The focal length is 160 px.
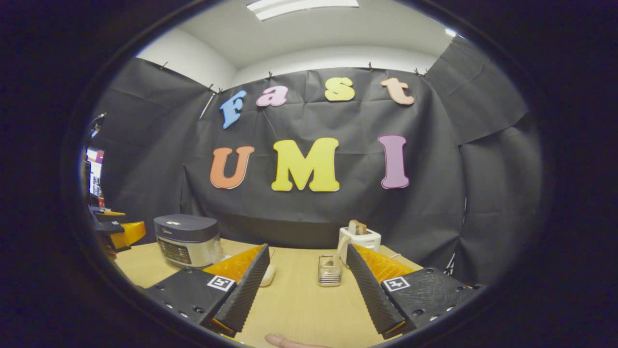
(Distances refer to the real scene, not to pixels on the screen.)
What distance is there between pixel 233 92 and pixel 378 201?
1.489 m

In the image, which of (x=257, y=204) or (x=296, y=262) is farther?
(x=257, y=204)

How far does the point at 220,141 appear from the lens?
0.977 metres

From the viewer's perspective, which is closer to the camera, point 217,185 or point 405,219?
point 405,219

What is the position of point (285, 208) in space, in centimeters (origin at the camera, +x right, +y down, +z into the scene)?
(-10.3, 11.2, 80.2)

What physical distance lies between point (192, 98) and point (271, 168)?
113.2cm

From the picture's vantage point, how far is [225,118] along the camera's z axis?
1014mm

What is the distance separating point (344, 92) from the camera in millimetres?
823

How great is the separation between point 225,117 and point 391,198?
4.248ft

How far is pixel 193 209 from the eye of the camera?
92.4cm

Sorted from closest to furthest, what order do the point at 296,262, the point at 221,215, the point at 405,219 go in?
1. the point at 296,262
2. the point at 405,219
3. the point at 221,215

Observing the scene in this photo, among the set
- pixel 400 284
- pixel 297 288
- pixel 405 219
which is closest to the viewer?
pixel 400 284

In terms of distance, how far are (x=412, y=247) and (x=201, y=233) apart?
3.122 ft

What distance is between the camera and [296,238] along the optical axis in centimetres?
79.0

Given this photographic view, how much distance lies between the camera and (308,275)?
0.491 m

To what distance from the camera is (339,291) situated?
0.371m

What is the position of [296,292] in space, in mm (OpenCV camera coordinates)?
(-27, 345, 371)

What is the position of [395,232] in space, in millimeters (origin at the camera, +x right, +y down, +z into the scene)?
(476, 259, 718)

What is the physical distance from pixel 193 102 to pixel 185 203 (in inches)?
38.89

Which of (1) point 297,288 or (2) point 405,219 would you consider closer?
(1) point 297,288

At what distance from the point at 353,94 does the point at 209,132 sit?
109.4cm

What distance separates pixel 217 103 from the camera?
3.520 ft

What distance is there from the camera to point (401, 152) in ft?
2.209
